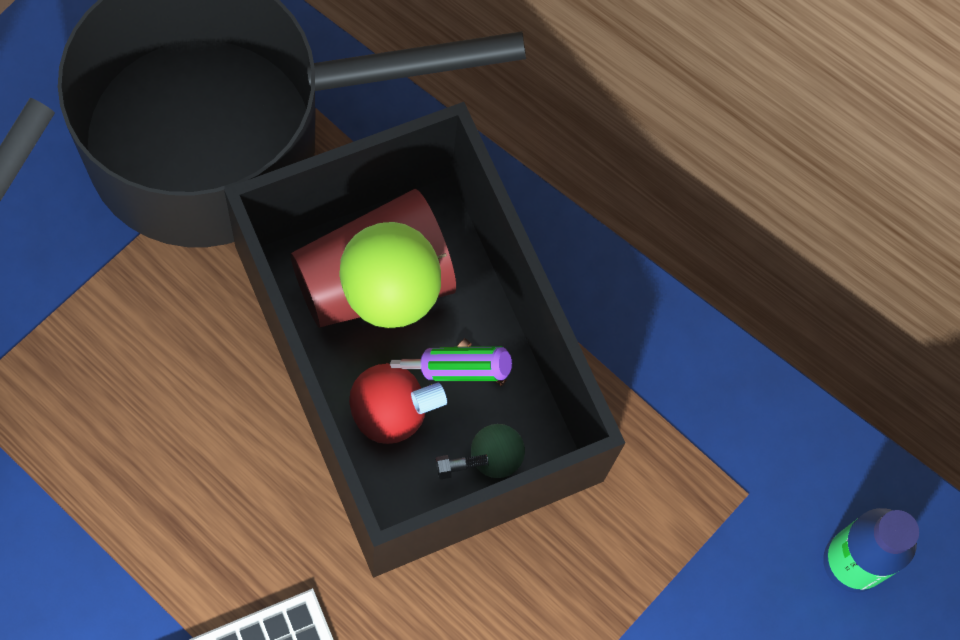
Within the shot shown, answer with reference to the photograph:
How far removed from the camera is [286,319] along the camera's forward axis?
1.244 metres

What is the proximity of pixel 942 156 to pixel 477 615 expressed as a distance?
19.68 inches

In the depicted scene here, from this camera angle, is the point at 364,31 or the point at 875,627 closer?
the point at 875,627

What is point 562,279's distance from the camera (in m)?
1.400

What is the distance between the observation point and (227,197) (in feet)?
4.178

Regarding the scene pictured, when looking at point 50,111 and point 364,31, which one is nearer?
point 50,111

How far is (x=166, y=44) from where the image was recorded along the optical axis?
1.438 metres

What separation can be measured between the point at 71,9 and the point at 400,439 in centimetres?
48.9

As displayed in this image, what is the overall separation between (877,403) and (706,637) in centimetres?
45.2

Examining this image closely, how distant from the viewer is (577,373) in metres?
1.252

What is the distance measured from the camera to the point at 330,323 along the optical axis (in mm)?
1324

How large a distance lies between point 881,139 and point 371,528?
0.496 m

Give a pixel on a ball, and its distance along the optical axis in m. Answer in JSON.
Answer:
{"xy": [499, 450], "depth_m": 1.299}

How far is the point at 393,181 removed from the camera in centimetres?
137.7

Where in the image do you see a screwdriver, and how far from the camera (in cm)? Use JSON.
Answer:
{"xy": [461, 363], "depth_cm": 125.2}

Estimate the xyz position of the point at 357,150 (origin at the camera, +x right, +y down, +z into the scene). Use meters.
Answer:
(-0.095, -0.131, 1.293)

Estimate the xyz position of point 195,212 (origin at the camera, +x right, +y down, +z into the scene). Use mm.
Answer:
(-223, -84, 1311)

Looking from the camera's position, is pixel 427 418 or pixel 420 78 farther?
pixel 420 78

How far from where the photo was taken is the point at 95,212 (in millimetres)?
1392
